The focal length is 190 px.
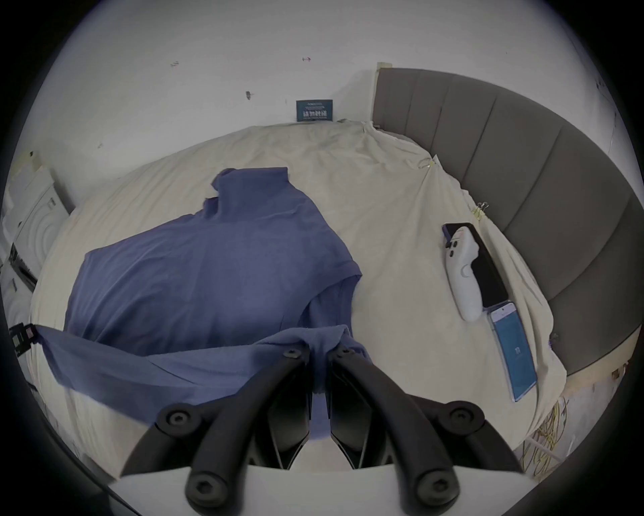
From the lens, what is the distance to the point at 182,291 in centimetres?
21.8

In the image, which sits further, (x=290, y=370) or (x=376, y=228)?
(x=376, y=228)

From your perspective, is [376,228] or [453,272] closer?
[453,272]

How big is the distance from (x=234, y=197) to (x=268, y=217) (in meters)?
0.077

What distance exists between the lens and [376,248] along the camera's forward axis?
262 mm

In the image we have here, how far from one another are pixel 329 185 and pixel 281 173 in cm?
9.8

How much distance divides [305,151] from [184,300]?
461 millimetres

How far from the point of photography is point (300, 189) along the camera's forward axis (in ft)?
1.154

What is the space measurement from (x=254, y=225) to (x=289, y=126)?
0.656 meters

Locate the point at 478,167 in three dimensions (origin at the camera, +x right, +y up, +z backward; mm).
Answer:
(332, 194, -285)

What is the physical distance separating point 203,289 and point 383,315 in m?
0.232

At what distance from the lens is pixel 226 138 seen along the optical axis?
645 mm

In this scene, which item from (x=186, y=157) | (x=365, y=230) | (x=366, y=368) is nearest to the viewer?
(x=366, y=368)

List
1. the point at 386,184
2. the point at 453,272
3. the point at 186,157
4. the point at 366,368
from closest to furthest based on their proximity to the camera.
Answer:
the point at 366,368 → the point at 453,272 → the point at 386,184 → the point at 186,157

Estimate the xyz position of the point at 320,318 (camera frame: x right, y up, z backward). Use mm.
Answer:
(-2, -65, -200)

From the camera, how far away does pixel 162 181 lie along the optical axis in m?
0.435

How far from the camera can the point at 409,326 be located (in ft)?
0.660

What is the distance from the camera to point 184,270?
240mm

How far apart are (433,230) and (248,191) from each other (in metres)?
0.329

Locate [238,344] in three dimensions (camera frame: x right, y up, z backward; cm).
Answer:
(-9.3, -9.5, -18.5)

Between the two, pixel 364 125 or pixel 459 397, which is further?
pixel 364 125

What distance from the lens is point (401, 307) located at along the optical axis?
21.4cm

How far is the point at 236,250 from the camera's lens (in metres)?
0.264
